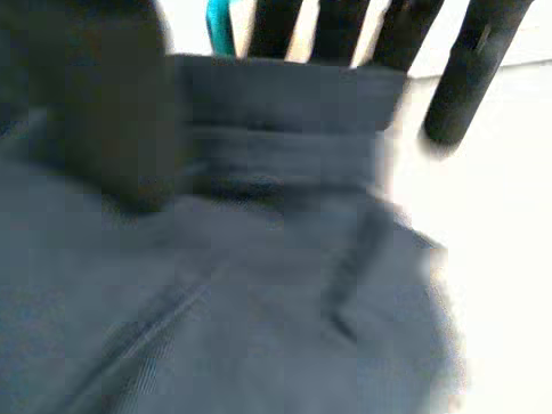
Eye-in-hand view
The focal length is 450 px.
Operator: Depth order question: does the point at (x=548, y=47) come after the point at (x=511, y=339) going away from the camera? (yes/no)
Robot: yes
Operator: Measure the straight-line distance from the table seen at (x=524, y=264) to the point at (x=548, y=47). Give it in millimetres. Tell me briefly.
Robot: Just about 423 mm.
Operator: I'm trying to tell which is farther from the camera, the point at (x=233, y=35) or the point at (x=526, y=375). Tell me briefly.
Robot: Farther: the point at (x=526, y=375)
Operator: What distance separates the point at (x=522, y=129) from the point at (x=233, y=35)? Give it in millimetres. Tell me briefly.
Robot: approx 576 mm
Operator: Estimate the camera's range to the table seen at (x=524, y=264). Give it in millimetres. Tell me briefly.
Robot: The camera is 645 mm from the table seen at (x=524, y=264).
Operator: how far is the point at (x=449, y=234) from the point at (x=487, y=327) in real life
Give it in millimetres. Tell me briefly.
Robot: About 149 mm, straight-line.
